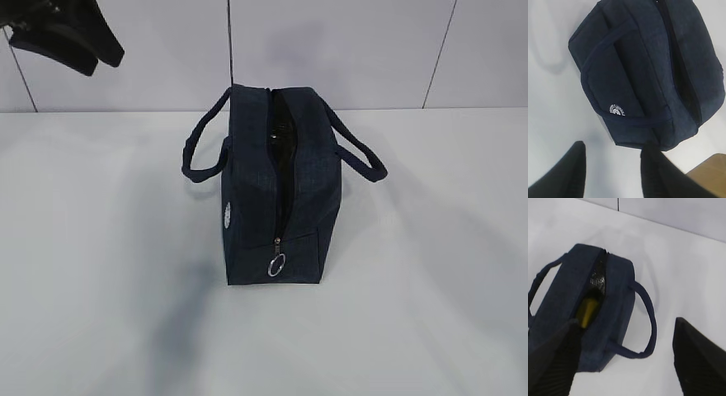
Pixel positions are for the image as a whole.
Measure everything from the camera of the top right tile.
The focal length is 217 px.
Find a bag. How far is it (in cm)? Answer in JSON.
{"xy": [645, 75], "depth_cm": 27.7}
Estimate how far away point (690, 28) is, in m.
0.30
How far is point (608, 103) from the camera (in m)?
0.36
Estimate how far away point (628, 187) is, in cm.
44.7
